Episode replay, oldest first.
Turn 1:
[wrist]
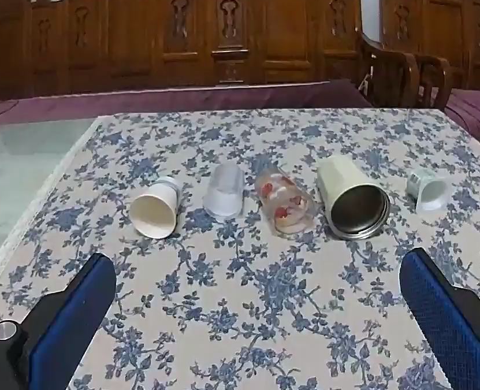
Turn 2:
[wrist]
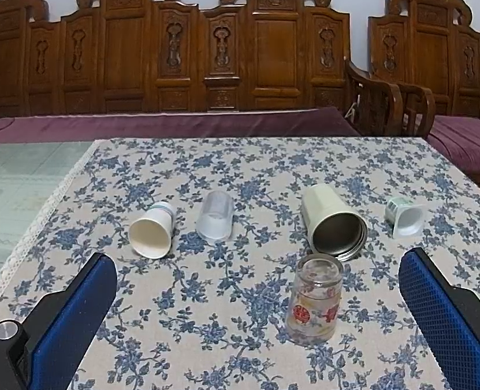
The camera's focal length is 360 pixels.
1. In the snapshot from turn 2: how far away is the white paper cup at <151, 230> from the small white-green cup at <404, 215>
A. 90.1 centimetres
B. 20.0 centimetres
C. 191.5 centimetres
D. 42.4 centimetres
D.
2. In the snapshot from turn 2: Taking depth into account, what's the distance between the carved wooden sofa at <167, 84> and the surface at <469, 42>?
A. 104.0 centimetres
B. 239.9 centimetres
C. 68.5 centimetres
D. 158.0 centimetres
D.
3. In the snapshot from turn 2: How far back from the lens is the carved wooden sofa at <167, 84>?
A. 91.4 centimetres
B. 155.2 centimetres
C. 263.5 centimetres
B.
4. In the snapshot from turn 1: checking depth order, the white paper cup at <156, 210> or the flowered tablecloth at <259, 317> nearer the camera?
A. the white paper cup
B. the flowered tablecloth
B.
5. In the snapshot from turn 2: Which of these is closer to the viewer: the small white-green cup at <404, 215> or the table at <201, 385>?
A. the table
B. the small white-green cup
A.
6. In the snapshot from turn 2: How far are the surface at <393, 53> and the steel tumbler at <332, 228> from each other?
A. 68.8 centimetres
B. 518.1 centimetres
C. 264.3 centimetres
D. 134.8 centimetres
D.
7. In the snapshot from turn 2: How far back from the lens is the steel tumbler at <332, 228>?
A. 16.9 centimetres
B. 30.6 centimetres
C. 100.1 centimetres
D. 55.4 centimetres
D.
